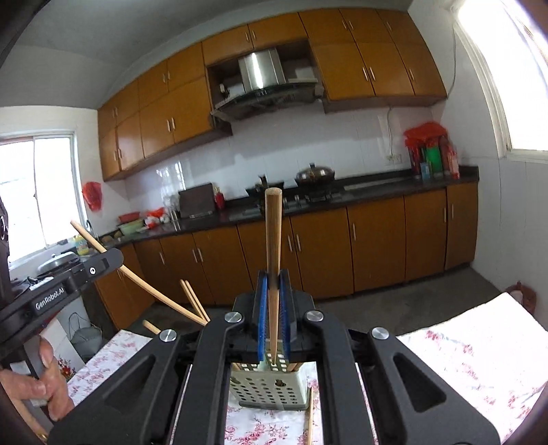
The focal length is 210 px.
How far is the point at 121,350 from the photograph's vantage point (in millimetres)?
415

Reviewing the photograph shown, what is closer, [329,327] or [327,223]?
[329,327]

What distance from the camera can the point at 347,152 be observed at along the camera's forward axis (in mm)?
1687

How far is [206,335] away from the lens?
0.066 meters

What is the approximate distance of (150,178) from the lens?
6.945 feet

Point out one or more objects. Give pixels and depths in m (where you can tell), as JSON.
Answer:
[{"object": "perforated utensil holder", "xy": [268, 387], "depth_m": 0.234}, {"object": "floral tablecloth", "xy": [462, 356]}]

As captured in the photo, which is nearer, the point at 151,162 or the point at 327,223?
the point at 327,223

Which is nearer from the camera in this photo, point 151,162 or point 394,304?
point 394,304

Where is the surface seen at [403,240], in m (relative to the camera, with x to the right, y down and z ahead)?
(0.882, 0.123, 1.240)

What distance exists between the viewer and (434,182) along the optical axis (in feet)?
3.871

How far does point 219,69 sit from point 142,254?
1.819 m

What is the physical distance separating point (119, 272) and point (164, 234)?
1.913ft

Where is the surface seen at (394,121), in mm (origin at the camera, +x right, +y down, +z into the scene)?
(1092, -915, 1528)

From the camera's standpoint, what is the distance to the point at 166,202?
78.23 inches

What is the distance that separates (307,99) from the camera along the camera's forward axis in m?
1.538

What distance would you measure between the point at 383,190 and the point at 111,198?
108.27 inches

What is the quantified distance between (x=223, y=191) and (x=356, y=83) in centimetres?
150.8

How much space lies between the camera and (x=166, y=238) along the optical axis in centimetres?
156.3
